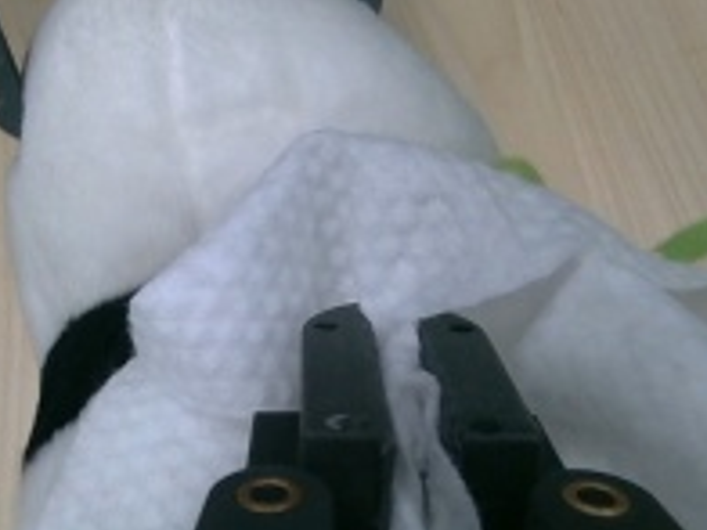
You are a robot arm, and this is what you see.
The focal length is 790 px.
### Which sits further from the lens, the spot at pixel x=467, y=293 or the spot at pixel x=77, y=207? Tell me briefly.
The spot at pixel x=77, y=207 is the more distant one.

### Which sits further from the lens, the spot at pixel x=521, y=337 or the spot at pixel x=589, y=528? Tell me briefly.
The spot at pixel x=521, y=337 is the more distant one.

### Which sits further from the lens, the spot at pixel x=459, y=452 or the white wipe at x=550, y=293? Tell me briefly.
The white wipe at x=550, y=293 is the more distant one.

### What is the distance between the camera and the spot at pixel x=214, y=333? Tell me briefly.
Depth: 10.6 cm.

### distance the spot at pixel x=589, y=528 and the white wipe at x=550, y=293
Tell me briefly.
I'd say 5.7 cm.

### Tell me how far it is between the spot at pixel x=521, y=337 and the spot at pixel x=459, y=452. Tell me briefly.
Straight line: 4.5 cm.

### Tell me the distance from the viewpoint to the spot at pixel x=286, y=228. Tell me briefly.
Roughly 11.2 cm from the viewpoint.

